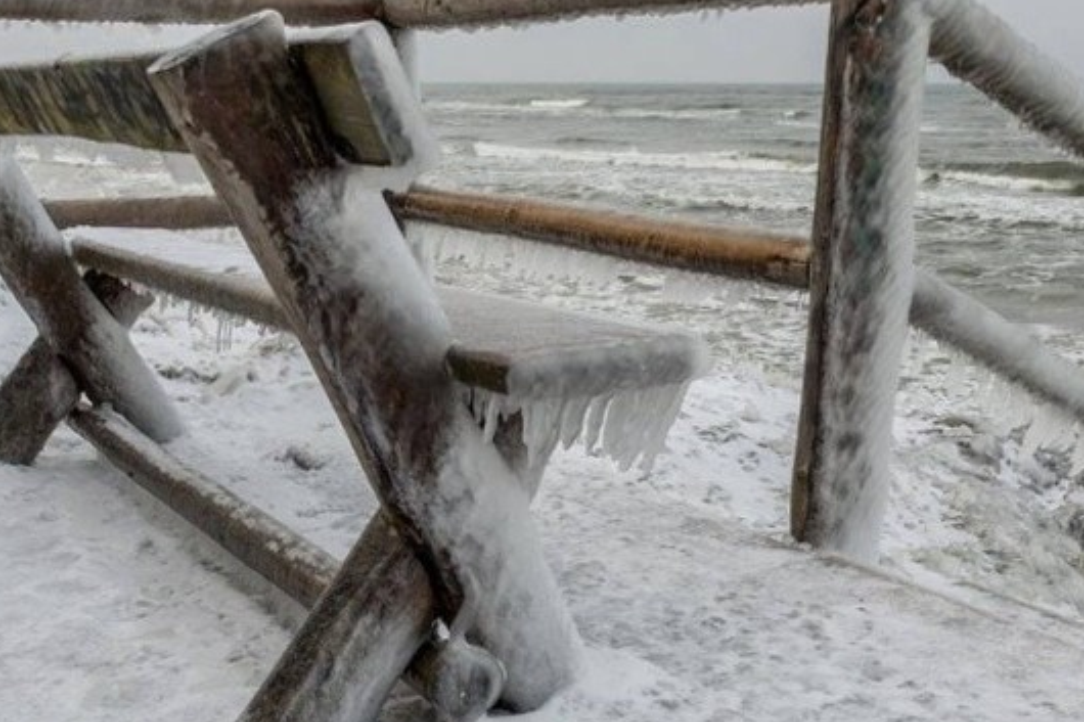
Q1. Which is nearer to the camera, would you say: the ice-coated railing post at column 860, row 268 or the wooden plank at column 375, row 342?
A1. The wooden plank.

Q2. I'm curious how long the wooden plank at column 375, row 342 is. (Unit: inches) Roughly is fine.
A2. 44 in.

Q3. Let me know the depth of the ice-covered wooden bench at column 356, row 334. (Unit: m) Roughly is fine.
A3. 2.50 m.

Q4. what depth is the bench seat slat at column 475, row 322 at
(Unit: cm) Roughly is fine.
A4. 272 cm.

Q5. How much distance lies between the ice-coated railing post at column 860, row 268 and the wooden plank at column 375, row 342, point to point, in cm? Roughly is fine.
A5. 109 cm.

